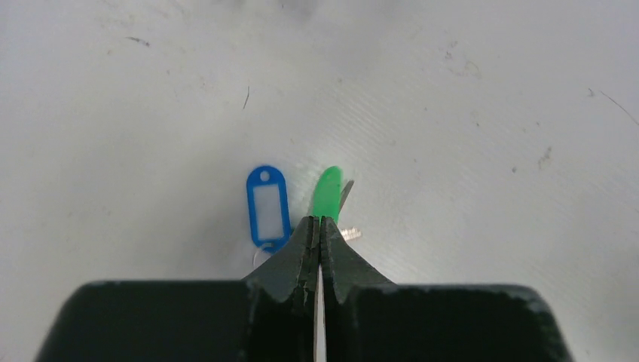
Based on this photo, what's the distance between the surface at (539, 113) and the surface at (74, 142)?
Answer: Approximately 27.7 cm.
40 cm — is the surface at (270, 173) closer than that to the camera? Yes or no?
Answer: yes
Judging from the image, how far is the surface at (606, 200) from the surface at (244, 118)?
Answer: The distance is about 23.7 cm.
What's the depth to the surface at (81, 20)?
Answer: Estimated at 17.8 cm.
